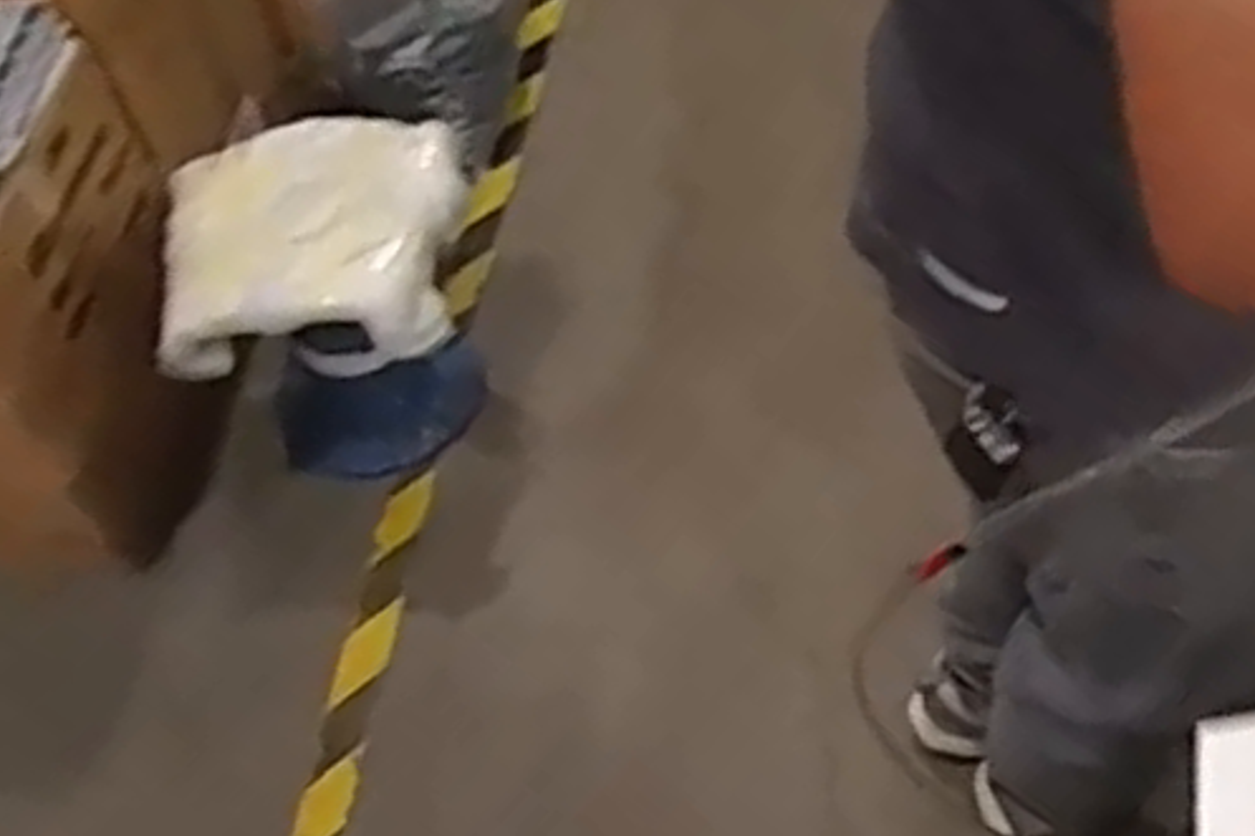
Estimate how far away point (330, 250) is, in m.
1.565
